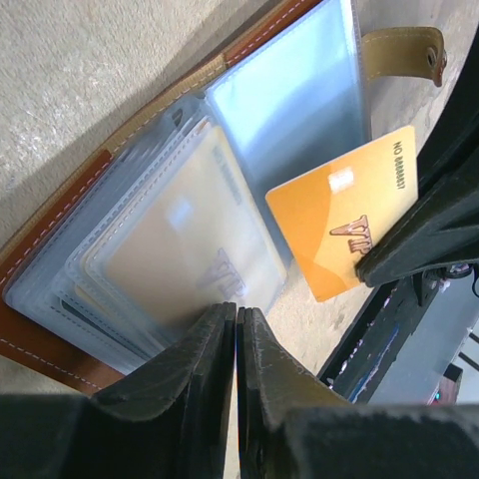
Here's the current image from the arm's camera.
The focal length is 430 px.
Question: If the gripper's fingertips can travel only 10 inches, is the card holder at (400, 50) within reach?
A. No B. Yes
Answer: B. Yes

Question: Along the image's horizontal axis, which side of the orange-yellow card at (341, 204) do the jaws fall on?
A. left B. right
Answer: A. left

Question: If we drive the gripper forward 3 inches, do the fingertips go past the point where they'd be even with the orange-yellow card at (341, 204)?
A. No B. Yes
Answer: B. Yes

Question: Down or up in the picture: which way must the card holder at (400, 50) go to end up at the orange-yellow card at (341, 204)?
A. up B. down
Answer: B. down

